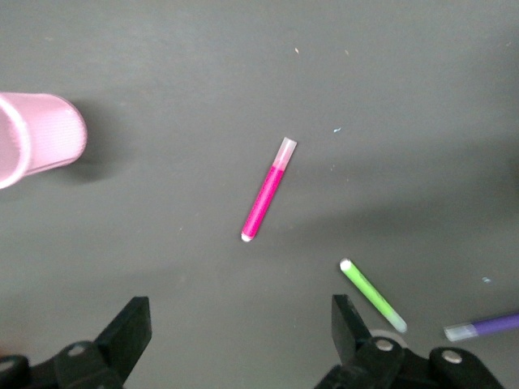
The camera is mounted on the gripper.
Q1. Robot, how far up or down in your own frame do you need to shift to line up with the pink marker seen at (268, 199) in cm?
A1. up by 4.2 centimeters

Q2. Robot, how far up or down in your own frame do you need to shift to line up with the pink cup seen at (36, 138) in cm?
A2. up by 10.5 centimeters

Q3. Give the horizontal offset in the image from the fingertips to the pink marker seen at (268, 199). Measure in cm.
A3. right by 1.7 centimeters

Q4. camera to the pink marker seen at (268, 199) distance pls
Measure in cm.
A4. 37.3 centimeters

Q5. Along the tool's pointing axis, how far past the tip is the pink cup seen at (36, 138) in cm?
A5. 12.2 centimeters

Q6. Lateral offset, tool tip to the pink cup seen at (36, 138) in cm?
A6. left by 19.0 centimeters

